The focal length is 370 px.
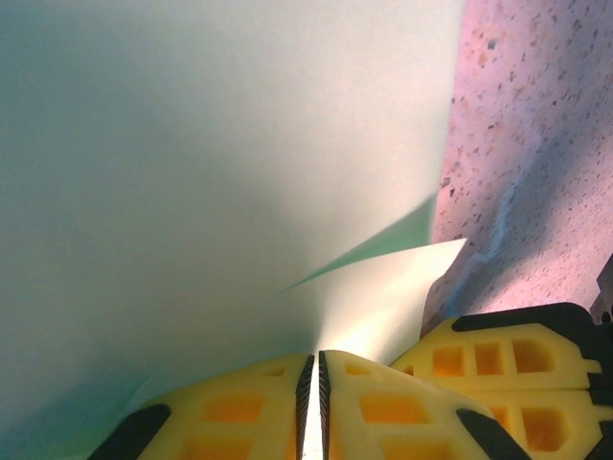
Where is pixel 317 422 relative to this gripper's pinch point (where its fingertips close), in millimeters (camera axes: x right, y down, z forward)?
(2, 25, 20)

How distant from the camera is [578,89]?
0.117 meters

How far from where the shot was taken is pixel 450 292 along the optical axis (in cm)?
13.0

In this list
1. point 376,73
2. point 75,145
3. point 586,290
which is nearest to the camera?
point 75,145

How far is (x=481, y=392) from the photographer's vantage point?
106 mm

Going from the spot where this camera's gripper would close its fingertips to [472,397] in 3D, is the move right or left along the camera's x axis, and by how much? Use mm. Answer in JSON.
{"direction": "right", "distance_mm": 46}

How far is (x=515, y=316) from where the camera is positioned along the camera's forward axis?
0.117 meters

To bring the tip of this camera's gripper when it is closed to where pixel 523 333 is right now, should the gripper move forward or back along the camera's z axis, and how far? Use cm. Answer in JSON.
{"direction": "forward", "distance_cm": 1.8}

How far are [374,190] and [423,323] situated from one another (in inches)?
2.83

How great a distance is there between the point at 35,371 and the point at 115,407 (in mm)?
16

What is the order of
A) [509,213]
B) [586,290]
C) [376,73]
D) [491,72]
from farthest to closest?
[586,290] → [509,213] → [491,72] → [376,73]

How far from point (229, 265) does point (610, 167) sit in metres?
0.205

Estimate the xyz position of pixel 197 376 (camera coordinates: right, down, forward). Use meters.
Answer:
(-0.021, 0.028, 0.071)

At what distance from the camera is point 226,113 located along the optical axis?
0.051 m

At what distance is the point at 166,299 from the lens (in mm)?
58

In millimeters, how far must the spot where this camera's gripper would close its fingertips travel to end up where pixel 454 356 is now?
55

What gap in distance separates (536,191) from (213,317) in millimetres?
127

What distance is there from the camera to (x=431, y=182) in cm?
9.0

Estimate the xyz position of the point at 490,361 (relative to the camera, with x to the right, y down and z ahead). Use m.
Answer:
(0.057, 0.041, 0.115)

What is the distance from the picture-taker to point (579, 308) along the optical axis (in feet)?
0.359

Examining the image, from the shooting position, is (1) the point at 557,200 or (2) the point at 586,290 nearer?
(1) the point at 557,200

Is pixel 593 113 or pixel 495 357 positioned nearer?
pixel 495 357

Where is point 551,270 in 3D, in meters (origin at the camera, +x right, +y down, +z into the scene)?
(0.136, 0.023, 0.205)

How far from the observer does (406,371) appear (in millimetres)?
123

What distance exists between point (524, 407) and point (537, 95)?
85mm

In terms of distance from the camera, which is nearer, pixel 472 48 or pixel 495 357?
pixel 472 48
